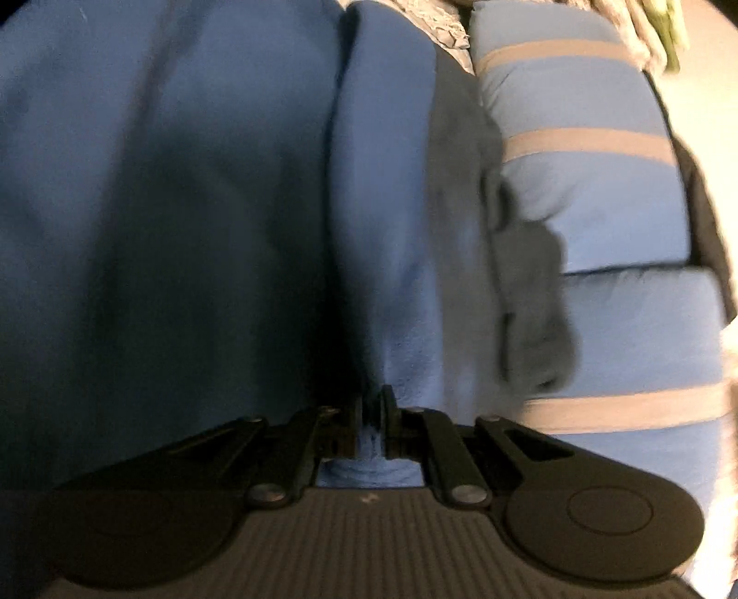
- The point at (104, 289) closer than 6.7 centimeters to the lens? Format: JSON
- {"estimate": false}
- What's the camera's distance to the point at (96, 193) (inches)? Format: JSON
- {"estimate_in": 4.1}
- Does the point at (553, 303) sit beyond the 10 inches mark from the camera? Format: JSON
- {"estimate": true}
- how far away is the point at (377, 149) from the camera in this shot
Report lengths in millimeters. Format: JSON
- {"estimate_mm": 193}
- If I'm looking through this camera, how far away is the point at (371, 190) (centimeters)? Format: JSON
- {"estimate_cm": 18.7}
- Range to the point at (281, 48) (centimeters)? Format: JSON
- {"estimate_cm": 17.1}
